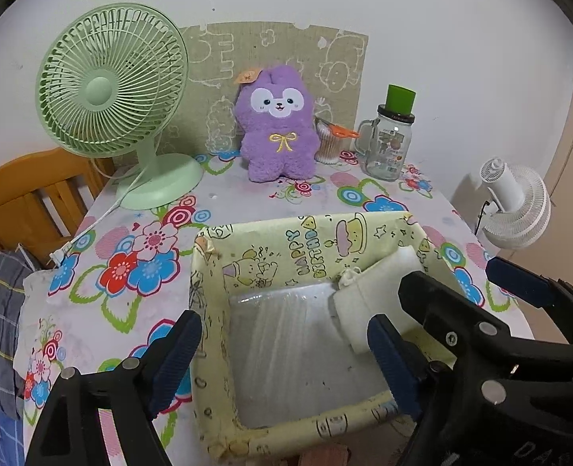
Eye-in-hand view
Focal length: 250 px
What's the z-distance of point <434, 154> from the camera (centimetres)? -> Its depth is about 58cm.
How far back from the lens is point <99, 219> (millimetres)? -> Around 332mm.
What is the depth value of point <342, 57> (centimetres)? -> About 40cm.
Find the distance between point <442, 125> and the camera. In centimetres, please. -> 52cm or so.
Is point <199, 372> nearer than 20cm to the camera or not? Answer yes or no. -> yes
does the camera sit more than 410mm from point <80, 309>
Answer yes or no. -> no
